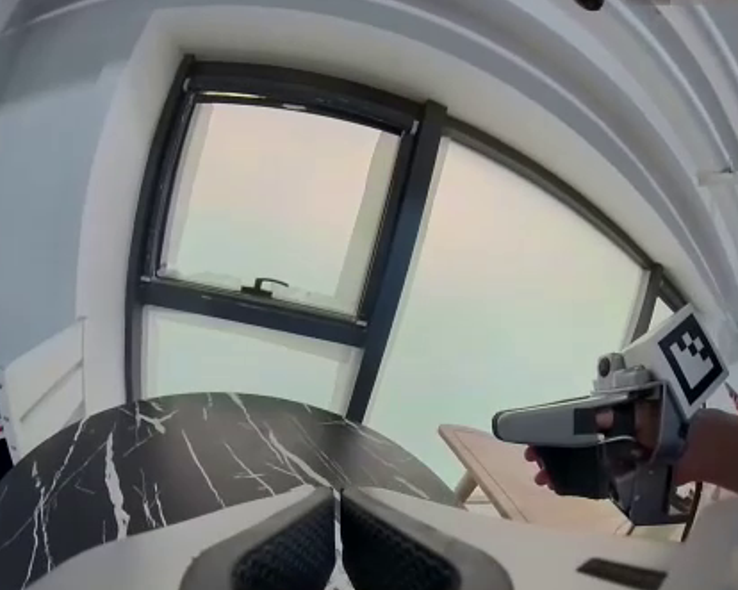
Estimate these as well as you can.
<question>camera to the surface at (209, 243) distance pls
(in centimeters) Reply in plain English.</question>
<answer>Somewhere near 91.4 centimeters.</answer>
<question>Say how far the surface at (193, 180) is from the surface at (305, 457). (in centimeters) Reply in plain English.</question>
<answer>About 102.2 centimeters, straight-line.</answer>
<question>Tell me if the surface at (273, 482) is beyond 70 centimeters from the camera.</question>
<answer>nope</answer>
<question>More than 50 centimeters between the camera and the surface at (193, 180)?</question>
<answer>yep</answer>
